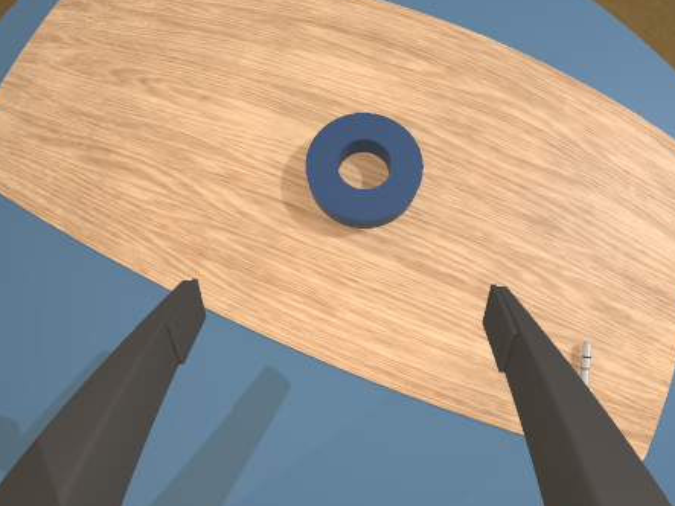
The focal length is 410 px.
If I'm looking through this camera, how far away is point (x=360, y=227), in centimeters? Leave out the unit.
24.3
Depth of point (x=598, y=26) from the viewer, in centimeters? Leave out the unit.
27.5
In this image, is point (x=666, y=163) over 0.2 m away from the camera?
Yes
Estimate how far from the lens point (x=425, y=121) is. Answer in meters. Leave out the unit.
0.257
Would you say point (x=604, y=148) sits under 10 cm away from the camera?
No
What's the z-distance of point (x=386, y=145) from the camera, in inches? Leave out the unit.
9.2
